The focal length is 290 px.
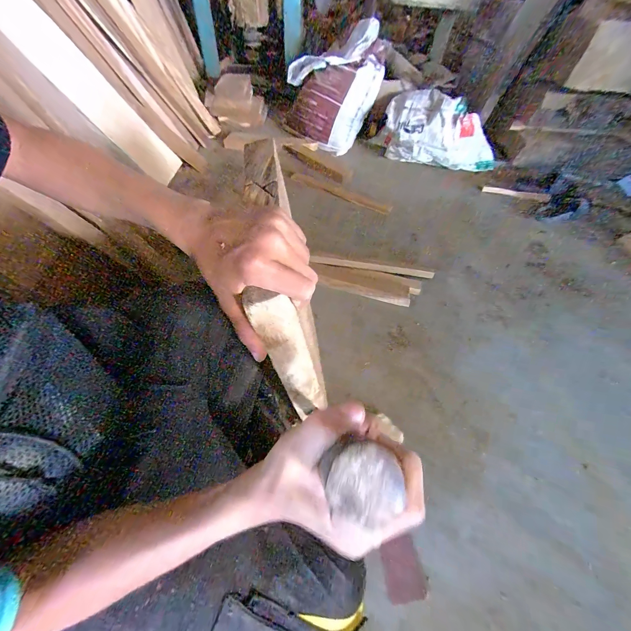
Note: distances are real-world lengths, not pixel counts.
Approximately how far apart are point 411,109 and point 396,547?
1474mm

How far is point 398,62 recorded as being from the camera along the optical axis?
1300 mm

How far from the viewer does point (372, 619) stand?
38.7 centimetres

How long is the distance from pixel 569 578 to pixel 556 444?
203 millimetres

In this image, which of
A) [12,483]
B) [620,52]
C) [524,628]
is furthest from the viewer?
[620,52]

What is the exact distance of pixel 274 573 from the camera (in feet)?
0.918

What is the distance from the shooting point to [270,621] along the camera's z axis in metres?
0.262

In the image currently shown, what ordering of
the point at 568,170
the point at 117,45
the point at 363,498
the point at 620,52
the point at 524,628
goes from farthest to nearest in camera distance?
the point at 568,170
the point at 117,45
the point at 620,52
the point at 524,628
the point at 363,498

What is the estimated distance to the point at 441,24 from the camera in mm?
1235

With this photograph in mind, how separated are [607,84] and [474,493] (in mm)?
1257

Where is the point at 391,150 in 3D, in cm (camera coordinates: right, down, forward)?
(33.6, -72.8, 127.4)

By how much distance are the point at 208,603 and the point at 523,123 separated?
1617 millimetres

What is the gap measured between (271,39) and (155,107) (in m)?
1.119

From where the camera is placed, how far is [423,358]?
2.198 ft

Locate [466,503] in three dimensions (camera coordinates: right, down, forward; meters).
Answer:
(0.251, 0.311, 0.481)

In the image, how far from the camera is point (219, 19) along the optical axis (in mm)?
1783

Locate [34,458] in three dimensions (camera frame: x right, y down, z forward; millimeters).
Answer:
(-214, 109, 220)

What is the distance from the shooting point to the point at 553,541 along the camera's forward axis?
46.3 centimetres

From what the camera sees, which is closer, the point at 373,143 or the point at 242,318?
the point at 242,318

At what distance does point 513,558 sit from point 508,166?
4.312 ft

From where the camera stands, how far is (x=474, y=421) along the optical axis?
1.893 ft

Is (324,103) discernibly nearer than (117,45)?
No

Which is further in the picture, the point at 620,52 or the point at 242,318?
the point at 620,52
